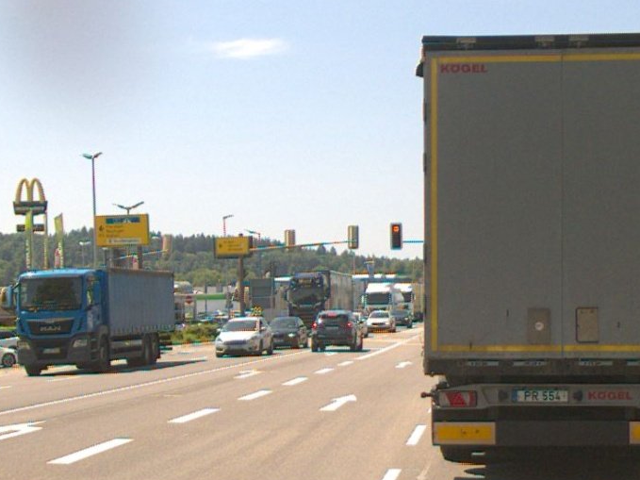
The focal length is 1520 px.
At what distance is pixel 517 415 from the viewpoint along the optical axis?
1455 cm

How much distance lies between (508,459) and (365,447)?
216cm

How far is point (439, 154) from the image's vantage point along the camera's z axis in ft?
45.2

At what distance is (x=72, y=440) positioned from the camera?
19.0 m

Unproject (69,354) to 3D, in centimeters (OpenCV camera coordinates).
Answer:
(-760, 329, 4608)

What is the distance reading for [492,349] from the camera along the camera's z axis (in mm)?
13534

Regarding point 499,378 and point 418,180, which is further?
point 499,378

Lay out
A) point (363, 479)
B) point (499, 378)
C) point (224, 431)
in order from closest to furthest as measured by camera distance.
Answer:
point (363, 479) → point (499, 378) → point (224, 431)

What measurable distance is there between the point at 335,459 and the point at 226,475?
1.95m

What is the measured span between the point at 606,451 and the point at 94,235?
54.7m

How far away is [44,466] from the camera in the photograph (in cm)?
1602

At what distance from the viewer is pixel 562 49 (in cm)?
1367

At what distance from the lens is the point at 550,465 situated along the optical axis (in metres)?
15.9

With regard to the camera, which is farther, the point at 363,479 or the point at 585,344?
the point at 363,479

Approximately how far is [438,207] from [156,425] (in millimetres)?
8939

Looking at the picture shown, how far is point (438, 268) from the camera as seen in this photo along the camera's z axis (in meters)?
13.7

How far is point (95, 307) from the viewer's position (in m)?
46.4

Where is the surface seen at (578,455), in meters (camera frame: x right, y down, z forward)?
(2.89, 2.29, 16.89)

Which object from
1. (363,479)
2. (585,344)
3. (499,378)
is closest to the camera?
(585,344)

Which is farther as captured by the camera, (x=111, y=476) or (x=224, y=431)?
(x=224, y=431)

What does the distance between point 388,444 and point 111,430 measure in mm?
4197

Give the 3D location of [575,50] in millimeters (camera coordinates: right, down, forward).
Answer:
(2270, -1607, 13601)

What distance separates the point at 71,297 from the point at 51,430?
27.4 m
